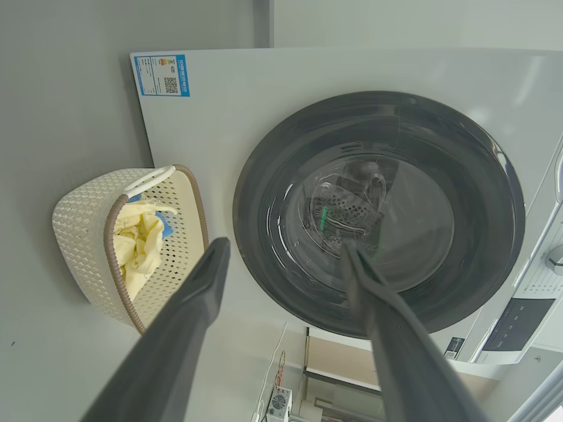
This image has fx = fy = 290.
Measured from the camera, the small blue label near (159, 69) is 492 millimetres away.
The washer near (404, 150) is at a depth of 442 millimetres.
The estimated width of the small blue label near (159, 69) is 65 millimetres.
